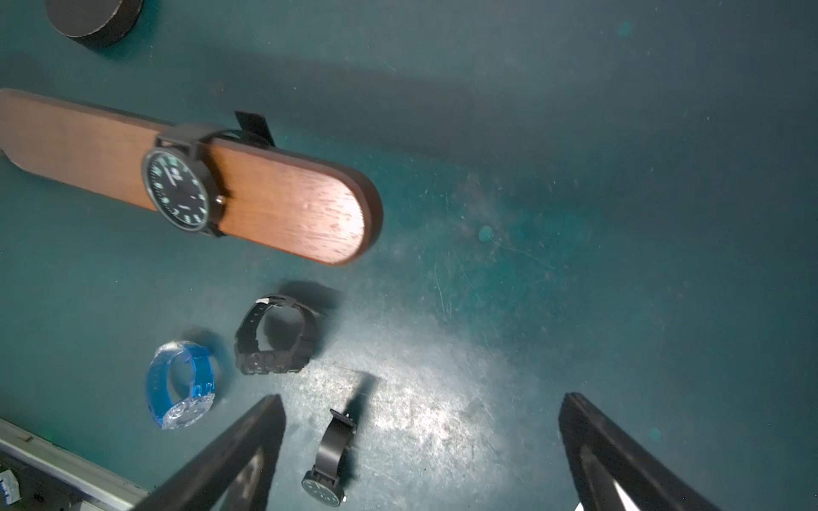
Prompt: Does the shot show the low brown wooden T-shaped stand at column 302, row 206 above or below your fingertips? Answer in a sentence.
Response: In the shot, the low brown wooden T-shaped stand at column 302, row 206 is above the fingertips.

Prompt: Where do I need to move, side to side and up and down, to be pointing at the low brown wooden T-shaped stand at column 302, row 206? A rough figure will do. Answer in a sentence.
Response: It needs 57 mm left and 43 mm up.

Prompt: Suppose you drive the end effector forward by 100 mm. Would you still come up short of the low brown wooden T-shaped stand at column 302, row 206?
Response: no

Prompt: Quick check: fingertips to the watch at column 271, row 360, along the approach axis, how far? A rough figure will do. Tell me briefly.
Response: Close to 118 mm.

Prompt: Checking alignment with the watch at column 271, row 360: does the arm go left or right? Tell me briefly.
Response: Confirmed: left.

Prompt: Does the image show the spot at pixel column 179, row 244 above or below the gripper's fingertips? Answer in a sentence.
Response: In the image, the spot at pixel column 179, row 244 is above the gripper's fingertips.

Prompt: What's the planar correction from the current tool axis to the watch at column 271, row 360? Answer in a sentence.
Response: The gripper should go 129 mm left and 104 mm down.

